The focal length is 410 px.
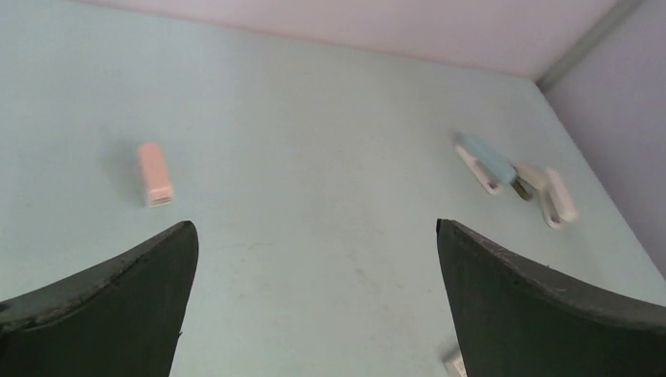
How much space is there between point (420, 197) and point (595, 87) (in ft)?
1.875

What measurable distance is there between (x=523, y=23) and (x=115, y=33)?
74.7 centimetres

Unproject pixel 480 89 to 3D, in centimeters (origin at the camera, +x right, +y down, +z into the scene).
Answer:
(30.1, -20.2, 84.6)

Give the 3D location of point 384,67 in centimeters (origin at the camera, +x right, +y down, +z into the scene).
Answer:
(9.4, -22.3, 76.0)

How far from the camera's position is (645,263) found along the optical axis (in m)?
0.743

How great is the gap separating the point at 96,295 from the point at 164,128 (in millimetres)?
468

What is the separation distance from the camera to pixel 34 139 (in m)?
0.437

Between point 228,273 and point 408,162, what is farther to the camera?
point 408,162

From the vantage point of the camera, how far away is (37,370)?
0.211 feet

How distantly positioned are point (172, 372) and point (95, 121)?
0.299 metres

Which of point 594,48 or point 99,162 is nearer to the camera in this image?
point 99,162

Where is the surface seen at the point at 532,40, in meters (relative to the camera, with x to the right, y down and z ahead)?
(0.426, -0.316, 0.884)

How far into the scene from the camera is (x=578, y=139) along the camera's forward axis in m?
0.932

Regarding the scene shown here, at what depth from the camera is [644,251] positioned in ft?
2.492

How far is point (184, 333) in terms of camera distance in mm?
398

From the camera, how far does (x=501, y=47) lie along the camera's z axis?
0.876 meters

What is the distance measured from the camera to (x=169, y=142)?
502mm

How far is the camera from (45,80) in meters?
0.480

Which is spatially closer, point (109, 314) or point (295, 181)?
point (109, 314)

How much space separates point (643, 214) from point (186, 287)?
3.093ft

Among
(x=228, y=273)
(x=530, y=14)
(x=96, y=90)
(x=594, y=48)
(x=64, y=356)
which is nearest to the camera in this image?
(x=64, y=356)

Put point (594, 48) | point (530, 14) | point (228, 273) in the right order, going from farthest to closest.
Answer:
1. point (594, 48)
2. point (530, 14)
3. point (228, 273)

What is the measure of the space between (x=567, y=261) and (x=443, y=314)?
0.279m
